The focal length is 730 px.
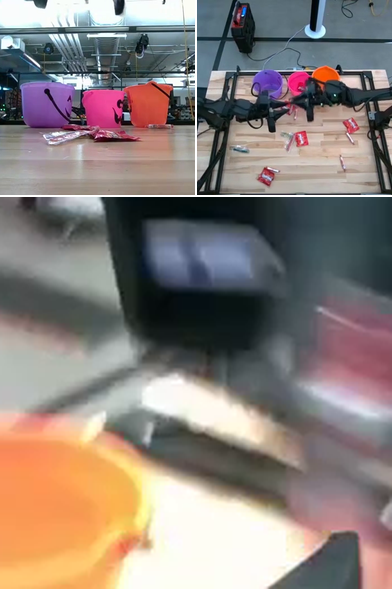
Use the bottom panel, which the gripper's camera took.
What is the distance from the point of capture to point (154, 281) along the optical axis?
20.7cm

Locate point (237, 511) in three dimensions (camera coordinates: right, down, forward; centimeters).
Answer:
(4.0, 11.1, 69.5)

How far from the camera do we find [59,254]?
4042 mm

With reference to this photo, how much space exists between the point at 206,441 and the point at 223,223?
58.6cm

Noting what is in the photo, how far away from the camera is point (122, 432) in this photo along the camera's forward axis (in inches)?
30.77

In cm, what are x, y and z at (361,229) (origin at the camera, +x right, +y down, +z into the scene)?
(3.6, -3.7, 16.1)

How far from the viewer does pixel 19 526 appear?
0.545 metres

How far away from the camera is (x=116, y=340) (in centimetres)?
316.7

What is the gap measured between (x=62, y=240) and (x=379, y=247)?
13.780ft

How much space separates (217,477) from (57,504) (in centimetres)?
22.0

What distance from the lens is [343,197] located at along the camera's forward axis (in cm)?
16.5

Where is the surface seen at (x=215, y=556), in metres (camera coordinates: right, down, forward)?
(0.017, 0.138, 0.631)

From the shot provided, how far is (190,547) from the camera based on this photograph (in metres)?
0.641

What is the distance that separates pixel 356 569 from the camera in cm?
9.4

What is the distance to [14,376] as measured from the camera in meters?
2.772
